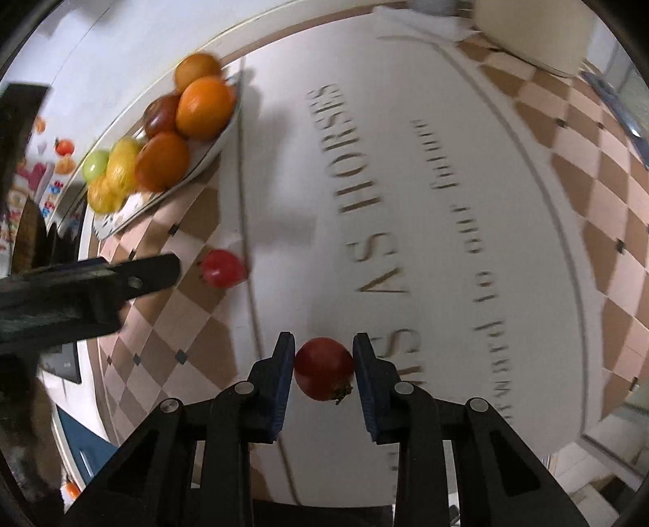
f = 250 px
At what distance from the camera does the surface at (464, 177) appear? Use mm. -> Approximately 145mm.
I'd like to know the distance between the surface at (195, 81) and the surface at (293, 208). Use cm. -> Approximately 16.0cm.
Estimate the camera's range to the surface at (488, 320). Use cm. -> Approximately 12.4cm.
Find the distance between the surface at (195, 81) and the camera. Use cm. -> Approximately 16.4cm.
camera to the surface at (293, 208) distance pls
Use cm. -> Approximately 17.6cm.
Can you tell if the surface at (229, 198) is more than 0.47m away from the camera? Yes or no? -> No.
